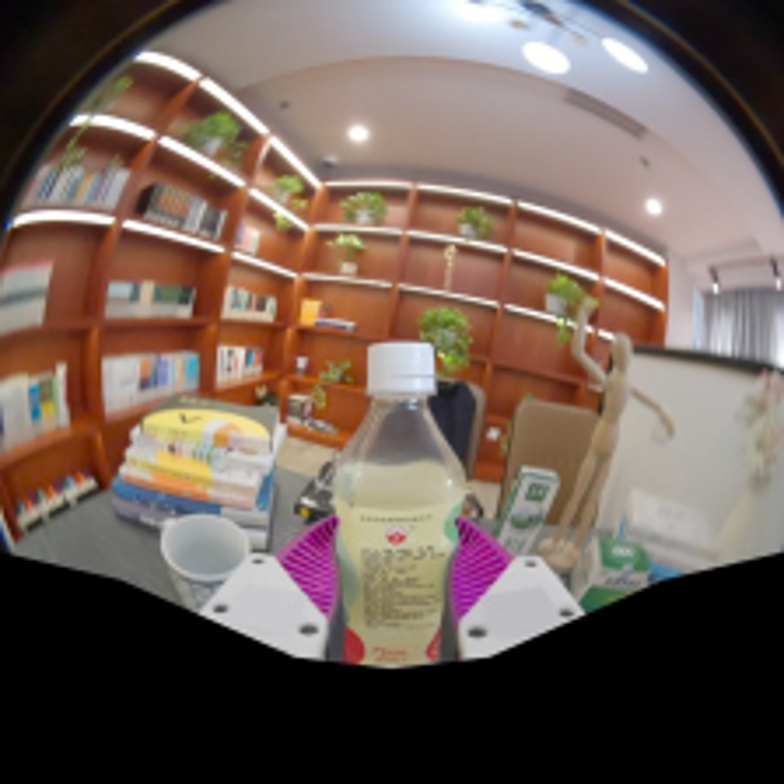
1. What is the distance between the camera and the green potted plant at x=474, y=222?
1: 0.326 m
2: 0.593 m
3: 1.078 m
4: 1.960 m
4: 1.960 m
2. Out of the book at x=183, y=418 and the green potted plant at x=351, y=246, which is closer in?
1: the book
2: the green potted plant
1: the book
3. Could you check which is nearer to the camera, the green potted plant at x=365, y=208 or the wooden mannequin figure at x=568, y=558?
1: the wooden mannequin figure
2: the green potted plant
1: the wooden mannequin figure
